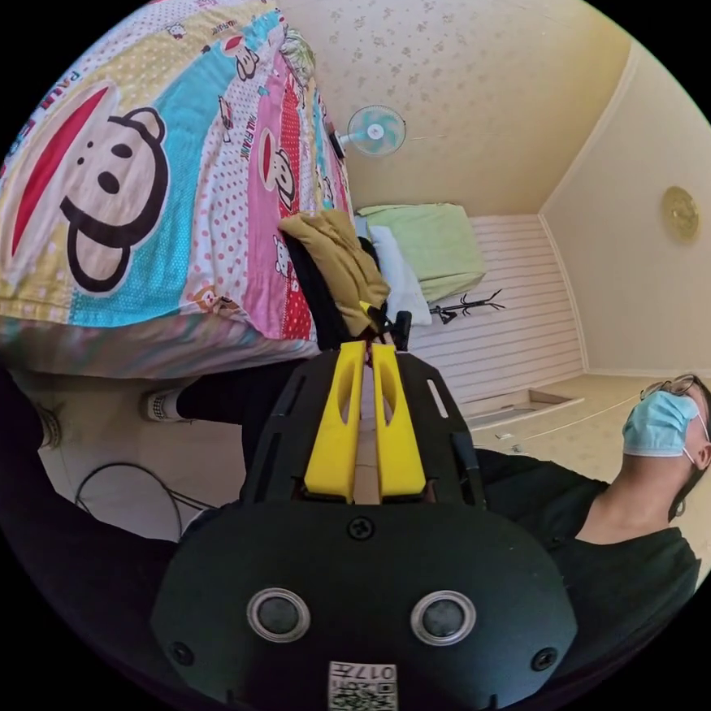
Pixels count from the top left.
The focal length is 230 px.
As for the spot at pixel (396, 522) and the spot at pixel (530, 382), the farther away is the spot at pixel (530, 382).
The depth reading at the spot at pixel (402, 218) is 2.11 m.
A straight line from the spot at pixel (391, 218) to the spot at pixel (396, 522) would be 2.55 m long.
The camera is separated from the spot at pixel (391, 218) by 2.12 m.
